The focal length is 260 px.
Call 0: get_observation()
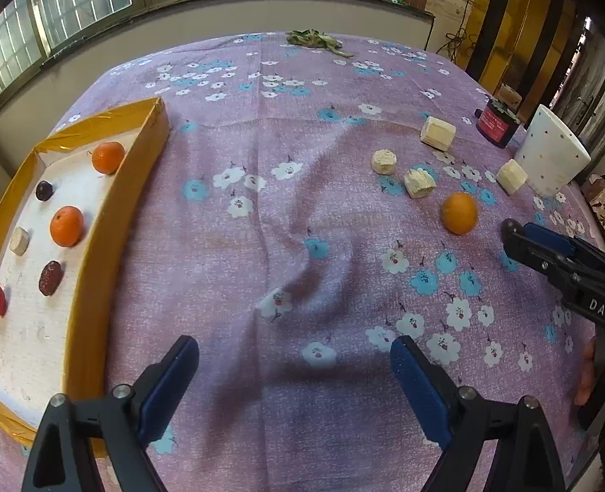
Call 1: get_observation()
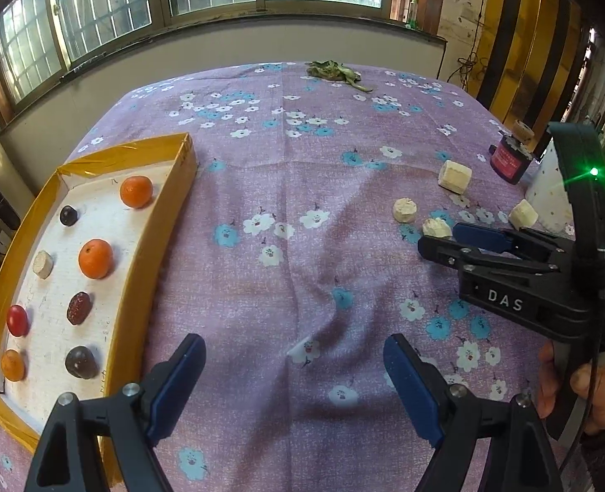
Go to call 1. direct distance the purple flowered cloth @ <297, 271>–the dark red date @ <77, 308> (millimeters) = 190
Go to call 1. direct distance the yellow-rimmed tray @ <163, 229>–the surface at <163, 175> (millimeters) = 105
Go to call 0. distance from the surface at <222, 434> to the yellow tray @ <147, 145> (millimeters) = 225
